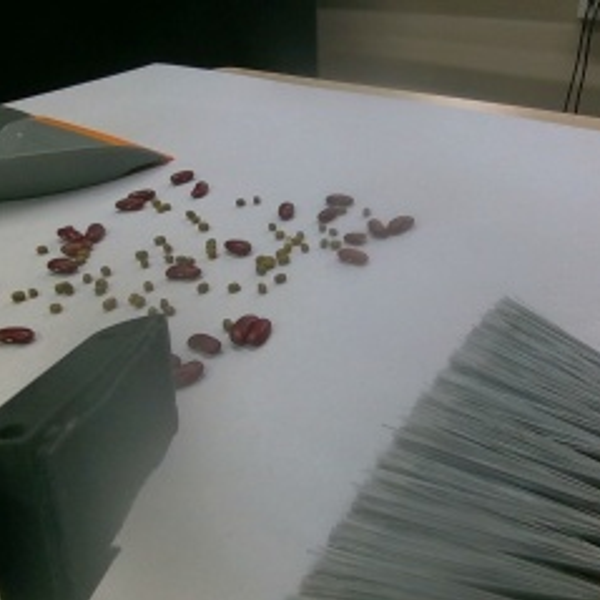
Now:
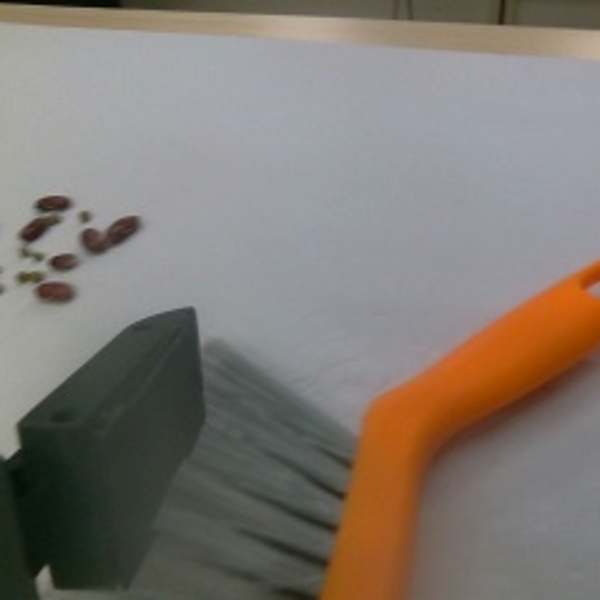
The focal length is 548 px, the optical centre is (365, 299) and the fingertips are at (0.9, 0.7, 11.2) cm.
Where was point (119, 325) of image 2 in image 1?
[410, 285]
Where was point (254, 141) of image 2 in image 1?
[499, 181]
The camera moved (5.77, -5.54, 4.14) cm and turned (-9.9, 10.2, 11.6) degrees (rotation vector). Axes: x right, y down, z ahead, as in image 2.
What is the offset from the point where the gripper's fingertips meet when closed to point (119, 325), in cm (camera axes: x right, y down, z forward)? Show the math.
Same point in image 1: (410, 285)
Lens distortion: small
With the camera's turn undone = (410, 285) rotated by (9.9, -10.2, -11.6) degrees = (299, 190)
Disparity in x = 299 - 119 = 180 px
Pixels from centre = 299 - 365 = -66 px
Depth = (focal length * move right - pixels from centre * move ahead) / disparity = (548 * 5.77 - (-66) * 4.14) / 180 = (3161.96 - (-273.24)) / 180 = 3435.2 / 180 = 19.1 cm
Right of the camera = (x - centre x) * depth / focal length = (119 - 365) * 19.1 / 548 = -8.6 cm
Down from the camera = (y - centre y) * depth / focal length = (325 - 299) * 19.1 / 548 = 0.9 cm
From the fingertips = (right, down, depth) - fingertips = (-8.6, 0.9, 19.1) - (0.9, 0.7, 11.2) = (-9.5, 0.2, 7.9) cm
Is that point where the fingertips would close? no
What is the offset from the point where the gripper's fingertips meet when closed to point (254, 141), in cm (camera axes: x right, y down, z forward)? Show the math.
Same point in image 1: (499, 181)
Lens distortion: small
With the camera's turn undone = (499, 181) rotated by (9.9, -10.2, -11.6) degrees = (367, 66)
Disparity in x = 367 - 254 = 113 px
Pixels from centre = 367 - 365 = 2 px
Depth = (focal length * move right - pixels from centre * move ahead) / disparity = (548 * 5.77 - 2 * 4.14) / 113 = (3161.96 - 8.28) / 113 = 3153.68 / 113 = 27.9 cm
Right of the camera = (x - centre x) * depth / focal length = (254 - 365) * 27.9 / 548 = -5.7 cm
Down from the camera = (y - centre y) * depth / focal length = (141 - 299) * 27.9 / 548 = -8.0 cm
From the fingertips = (right, down, depth) - fingertips = (-5.7, -8.0, 27.9) - (0.9, 0.7, 11.2) = (-6.6, -8.7, 16.7) cm
Is that point where the fingertips would close? no
